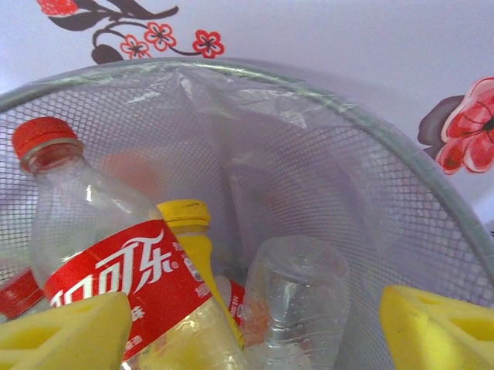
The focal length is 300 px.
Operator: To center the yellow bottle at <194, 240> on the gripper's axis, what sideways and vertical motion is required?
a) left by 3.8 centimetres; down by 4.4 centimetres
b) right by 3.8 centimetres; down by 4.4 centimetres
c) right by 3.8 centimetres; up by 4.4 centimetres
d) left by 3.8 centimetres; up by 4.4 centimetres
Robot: a) left by 3.8 centimetres; down by 4.4 centimetres
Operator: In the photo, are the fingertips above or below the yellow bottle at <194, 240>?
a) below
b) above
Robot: a) below
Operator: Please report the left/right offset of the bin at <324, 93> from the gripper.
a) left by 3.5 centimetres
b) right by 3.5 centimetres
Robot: b) right by 3.5 centimetres
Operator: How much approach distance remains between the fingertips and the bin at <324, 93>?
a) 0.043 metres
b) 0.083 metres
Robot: b) 0.083 metres
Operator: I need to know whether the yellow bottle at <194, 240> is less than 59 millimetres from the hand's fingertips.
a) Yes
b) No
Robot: b) No
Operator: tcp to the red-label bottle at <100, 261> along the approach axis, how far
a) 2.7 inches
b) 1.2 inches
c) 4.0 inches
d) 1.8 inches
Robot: b) 1.2 inches
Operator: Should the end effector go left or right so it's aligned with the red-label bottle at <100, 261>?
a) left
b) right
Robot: a) left
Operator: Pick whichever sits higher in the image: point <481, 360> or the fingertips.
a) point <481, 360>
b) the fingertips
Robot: b) the fingertips
